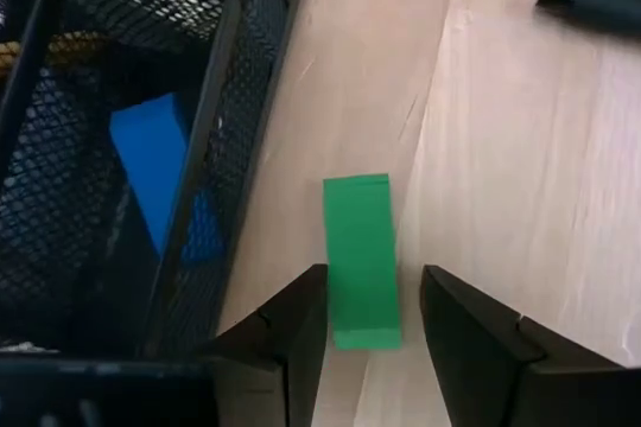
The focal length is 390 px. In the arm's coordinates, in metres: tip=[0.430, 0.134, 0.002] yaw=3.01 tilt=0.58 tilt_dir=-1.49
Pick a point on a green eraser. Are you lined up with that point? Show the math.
Green eraser: at (360, 261)
Spot straight below the gripper: (370, 284)
Gap right in the image ≈ -0.003 m
Gap up in the image ≈ 0.007 m
Image right, in the arm's axes = (cos(yaw), sin(yaw)) = (cos(3.01), sin(3.01)) = (-0.991, 0.131)
Image up, in the arm's axes = (-sin(yaw), cos(yaw)) = (-0.131, -0.991)
Move = gap right × image right + gap up × image up = -0.003 × (-0.991, 0.131) + 0.007 × (-0.131, -0.991) = (0.002, -0.007) m
Target = tip + move = (0.430, 0.134) + (0.002, -0.007) = (0.432, 0.127) m
Length of the move = √(0.002² + (-0.007)²) = 0.007 m
Lined up (within 0.02 m)? 0.007 < 0.02, so yes
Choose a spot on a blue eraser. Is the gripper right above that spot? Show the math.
Blue eraser: at (165, 166)
Spot straight below the gripper: (370, 284)
Gap right in the image ≈ -0.060 m
Gap up in the image ≈ 0.035 m
Image right, in the arm's axes = (cos(yaw), sin(yaw)) = (cos(3.01), sin(3.01)) = (-0.991, 0.131)
Image up, in the arm's axes = (-sin(yaw), cos(yaw)) = (-0.131, -0.991)
Move = gap right × image right + gap up × image up = -0.060 × (-0.991, 0.131) + 0.035 × (-0.131, -0.991) = (0.055, -0.043) m
Target = tip + move = (0.430, 0.134) + (0.055, -0.043) = (0.485, 0.091) m
Length of the move = √(0.055² + (-0.043)²) = 0.070 m
Lined up (within 0.02 m)? 0.070 ≥ 0.02, so no
